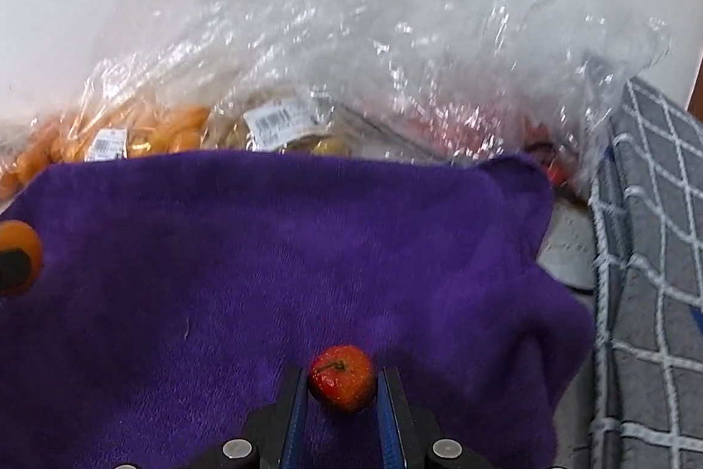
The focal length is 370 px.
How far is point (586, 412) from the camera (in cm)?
13.0
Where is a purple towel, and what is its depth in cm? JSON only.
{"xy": [195, 274], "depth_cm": 18.3}
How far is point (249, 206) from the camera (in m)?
0.210
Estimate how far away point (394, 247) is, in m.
0.187
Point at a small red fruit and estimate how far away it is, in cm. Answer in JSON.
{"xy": [342, 372], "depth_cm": 11.5}
